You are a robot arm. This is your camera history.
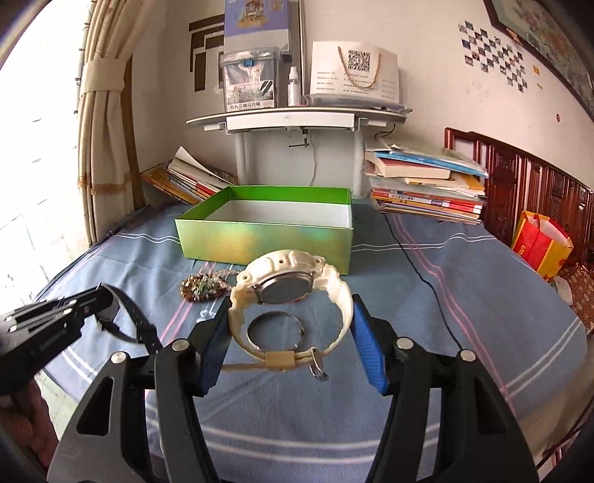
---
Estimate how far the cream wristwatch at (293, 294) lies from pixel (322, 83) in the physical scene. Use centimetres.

56.4 cm

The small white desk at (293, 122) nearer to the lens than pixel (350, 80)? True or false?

true

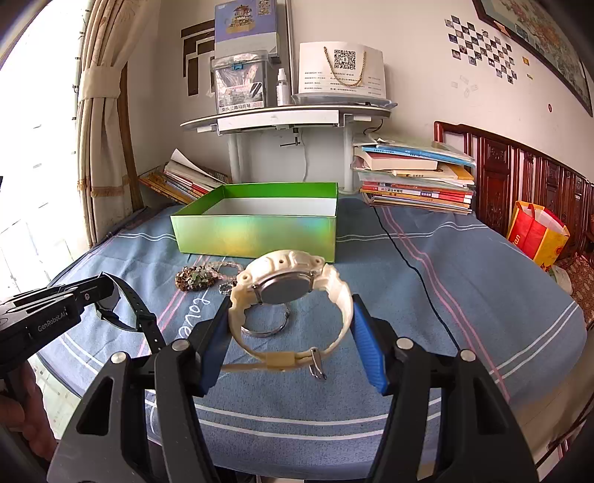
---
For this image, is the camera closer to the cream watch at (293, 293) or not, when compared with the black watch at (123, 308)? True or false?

true

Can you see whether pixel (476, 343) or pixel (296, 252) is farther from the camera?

pixel (476, 343)

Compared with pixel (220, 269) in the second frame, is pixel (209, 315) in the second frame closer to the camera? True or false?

true

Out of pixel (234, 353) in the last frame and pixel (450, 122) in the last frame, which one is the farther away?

pixel (450, 122) in the last frame

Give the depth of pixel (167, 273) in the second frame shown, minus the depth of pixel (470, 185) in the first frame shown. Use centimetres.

-9.8 cm

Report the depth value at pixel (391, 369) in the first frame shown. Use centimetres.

6.2 cm

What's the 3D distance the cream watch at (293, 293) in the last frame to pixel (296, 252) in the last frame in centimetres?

2.3 cm

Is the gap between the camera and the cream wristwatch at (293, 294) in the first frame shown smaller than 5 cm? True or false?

false

